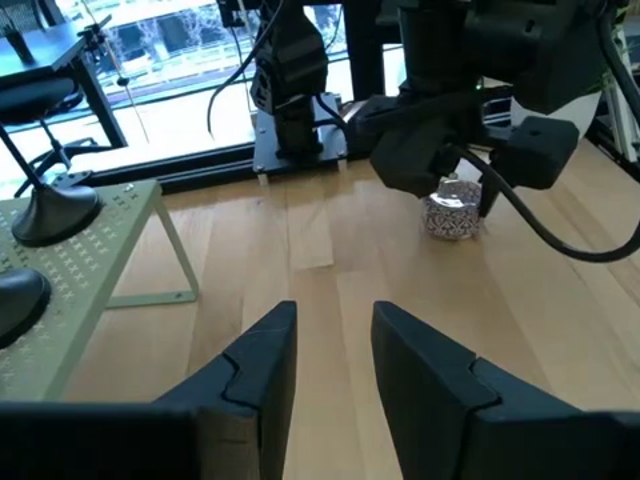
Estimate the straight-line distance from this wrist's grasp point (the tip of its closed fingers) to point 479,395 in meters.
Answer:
0.05

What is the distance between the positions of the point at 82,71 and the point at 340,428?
77.21 inches

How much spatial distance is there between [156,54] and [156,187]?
279.1cm

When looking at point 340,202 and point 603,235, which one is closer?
point 603,235

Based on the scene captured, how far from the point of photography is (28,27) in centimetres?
202.7

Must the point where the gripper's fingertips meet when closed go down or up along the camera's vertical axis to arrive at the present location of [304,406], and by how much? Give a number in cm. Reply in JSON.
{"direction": "down", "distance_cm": 10.7}

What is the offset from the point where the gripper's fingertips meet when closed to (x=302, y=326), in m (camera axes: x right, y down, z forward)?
(-0.020, 0.057, 0.277)

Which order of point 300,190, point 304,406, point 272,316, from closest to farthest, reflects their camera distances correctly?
point 272,316
point 304,406
point 300,190

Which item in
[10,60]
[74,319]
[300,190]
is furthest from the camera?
[10,60]

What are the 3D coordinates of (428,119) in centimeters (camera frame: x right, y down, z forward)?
(8.1, -9.1, 33.2)

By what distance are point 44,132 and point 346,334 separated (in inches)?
106.72

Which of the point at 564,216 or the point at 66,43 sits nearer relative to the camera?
the point at 564,216

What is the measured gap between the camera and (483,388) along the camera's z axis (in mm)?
65

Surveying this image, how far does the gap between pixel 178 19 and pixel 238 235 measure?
8.715ft

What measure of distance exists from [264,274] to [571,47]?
31.1cm

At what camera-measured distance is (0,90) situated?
1761mm

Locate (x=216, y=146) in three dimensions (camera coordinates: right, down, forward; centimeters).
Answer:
(-15.6, -14.1, 64.0)

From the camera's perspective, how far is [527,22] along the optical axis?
0.25 meters

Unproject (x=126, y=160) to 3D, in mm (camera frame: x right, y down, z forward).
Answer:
(-301, -123, 650)

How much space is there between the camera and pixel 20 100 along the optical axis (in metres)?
1.76

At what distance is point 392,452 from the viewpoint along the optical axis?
0.965ft

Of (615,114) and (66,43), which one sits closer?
(615,114)

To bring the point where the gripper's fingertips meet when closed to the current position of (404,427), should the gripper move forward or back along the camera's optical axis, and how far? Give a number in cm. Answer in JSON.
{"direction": "back", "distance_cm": 2.7}

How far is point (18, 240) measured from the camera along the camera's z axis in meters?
0.31

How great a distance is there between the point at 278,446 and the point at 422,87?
308mm

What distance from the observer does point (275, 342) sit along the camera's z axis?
0.08 metres

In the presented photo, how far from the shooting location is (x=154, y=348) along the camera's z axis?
0.39m
